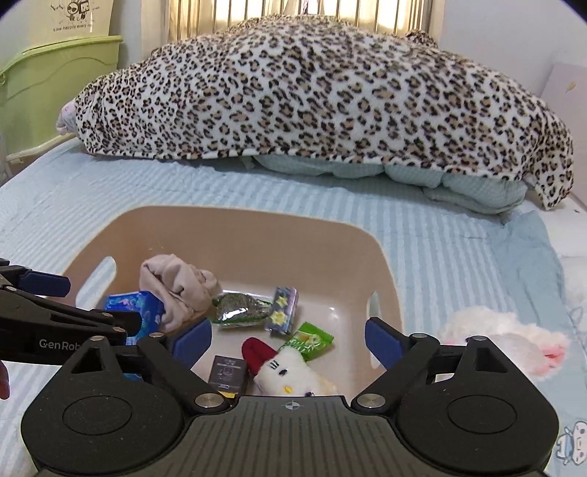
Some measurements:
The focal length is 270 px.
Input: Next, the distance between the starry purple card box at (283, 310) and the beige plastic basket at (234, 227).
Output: 0.105 meters
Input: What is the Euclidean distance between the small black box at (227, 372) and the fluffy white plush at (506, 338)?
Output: 0.241 meters
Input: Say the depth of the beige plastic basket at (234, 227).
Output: 0.296 meters
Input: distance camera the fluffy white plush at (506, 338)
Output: 0.156 meters
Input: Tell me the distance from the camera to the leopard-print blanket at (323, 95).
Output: 0.457 meters
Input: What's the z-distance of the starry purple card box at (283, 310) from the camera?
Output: 0.296 meters
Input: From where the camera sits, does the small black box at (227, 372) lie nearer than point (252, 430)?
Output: no
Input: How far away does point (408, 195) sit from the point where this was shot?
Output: 0.581 meters
